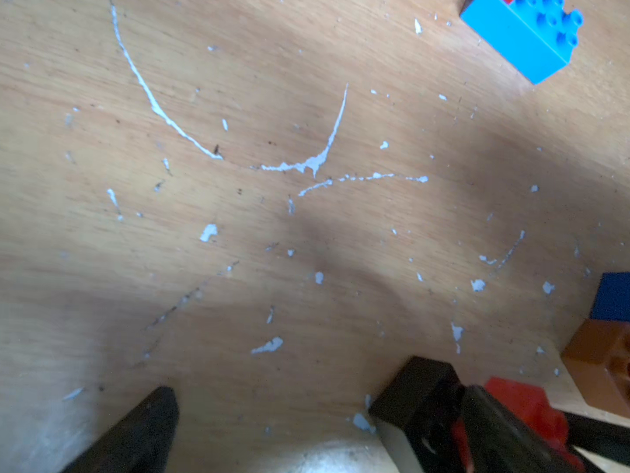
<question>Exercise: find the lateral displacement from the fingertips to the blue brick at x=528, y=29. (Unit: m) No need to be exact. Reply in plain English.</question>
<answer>The sideways correction needed to align the end effector with the blue brick at x=528, y=29 is 0.12 m right.</answer>
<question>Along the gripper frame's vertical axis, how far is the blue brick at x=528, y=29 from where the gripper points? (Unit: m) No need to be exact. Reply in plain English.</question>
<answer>The up/down move of the end effector in its own frame that lines it up with the blue brick at x=528, y=29 is 0.11 m up.</answer>
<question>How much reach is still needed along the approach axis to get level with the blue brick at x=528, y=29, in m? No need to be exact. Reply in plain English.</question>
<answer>Ignoring sideways offset, the blue brick at x=528, y=29 is ahead of the fingertips along the gripper's axis by 0.13 m.</answer>
